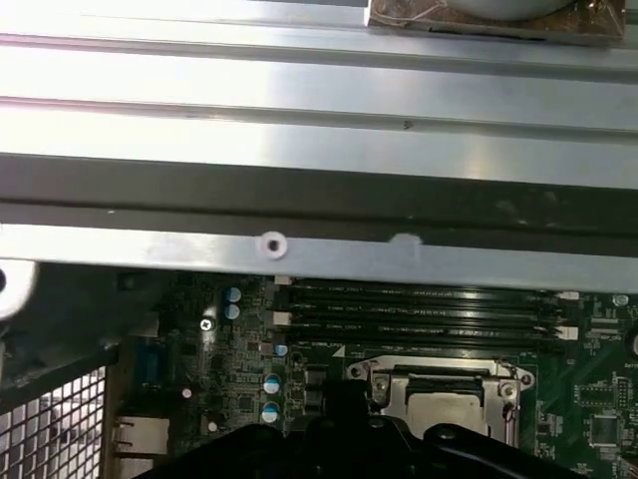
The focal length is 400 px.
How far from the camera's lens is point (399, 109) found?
24.6 cm

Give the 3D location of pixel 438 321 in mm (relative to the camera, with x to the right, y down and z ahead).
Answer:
(66, 42, 215)

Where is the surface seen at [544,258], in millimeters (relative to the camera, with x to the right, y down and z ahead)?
(40, 3, 69)

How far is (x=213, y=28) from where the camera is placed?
0.806 feet

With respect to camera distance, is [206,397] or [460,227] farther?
[206,397]

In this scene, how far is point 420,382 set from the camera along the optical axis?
21.0cm

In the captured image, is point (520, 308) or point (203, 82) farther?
point (203, 82)

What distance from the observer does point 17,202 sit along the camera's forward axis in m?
0.068

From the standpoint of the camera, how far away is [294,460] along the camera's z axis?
9.7cm

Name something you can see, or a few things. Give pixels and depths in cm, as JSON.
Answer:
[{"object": "cpu", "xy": [449, 411], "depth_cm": 20.6}]

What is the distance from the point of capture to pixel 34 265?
0.070m

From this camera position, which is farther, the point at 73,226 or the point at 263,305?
the point at 263,305

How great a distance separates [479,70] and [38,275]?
0.262m

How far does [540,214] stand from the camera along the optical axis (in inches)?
2.68

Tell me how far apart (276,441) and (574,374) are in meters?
0.191

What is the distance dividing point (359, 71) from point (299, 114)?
0.152 feet

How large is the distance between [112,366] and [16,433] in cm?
5.5

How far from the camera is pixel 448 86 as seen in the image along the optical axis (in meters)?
0.247
